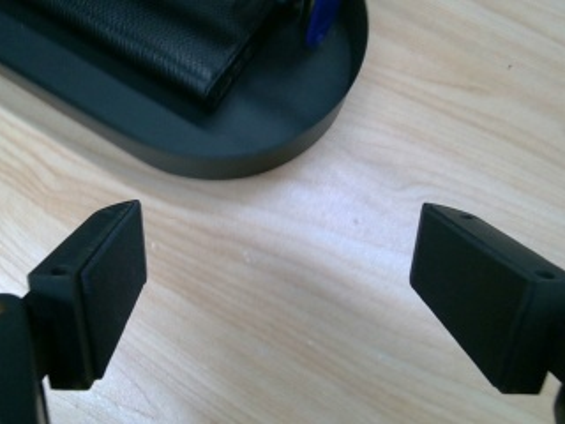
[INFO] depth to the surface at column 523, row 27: 10 inches
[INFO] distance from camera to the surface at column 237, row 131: 8 inches
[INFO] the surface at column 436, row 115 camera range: 9 inches
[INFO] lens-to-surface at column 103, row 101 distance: 8 inches
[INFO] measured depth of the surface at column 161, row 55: 7 inches
